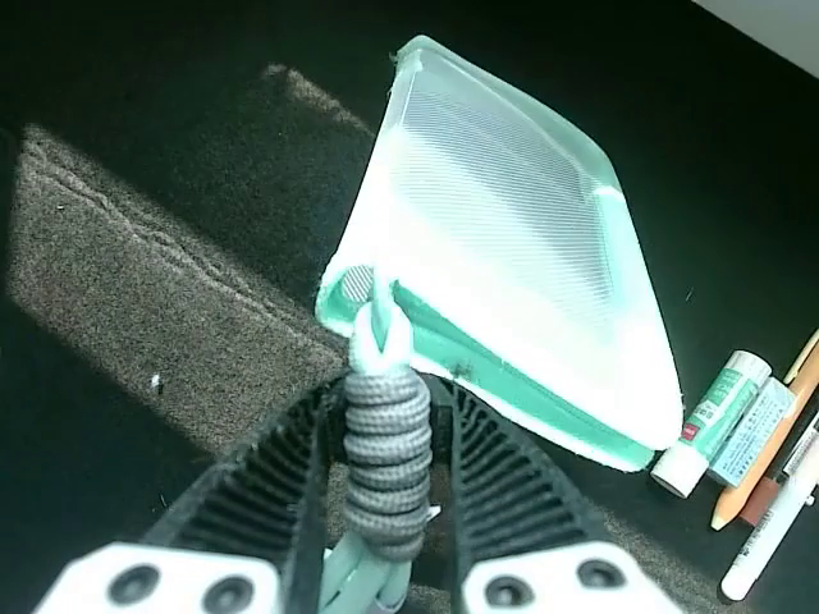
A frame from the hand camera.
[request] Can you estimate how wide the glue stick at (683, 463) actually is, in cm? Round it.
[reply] about 2 cm
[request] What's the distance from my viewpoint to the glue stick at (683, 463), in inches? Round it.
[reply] about 12 in
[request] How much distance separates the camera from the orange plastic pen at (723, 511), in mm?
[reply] about 304 mm
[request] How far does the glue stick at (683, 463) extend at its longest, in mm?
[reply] about 86 mm
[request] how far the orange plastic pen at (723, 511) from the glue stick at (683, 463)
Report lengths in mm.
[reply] about 32 mm
